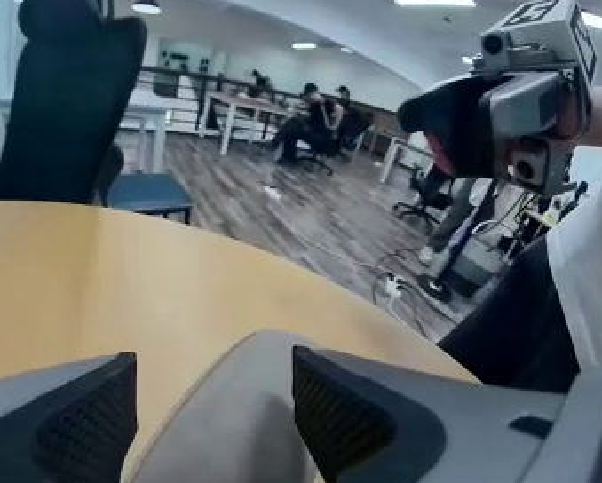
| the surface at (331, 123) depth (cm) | 319 |
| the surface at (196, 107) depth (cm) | 370 |
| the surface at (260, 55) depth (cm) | 426 |
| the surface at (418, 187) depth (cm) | 301 |
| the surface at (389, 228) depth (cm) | 264 |
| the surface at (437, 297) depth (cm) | 188 |
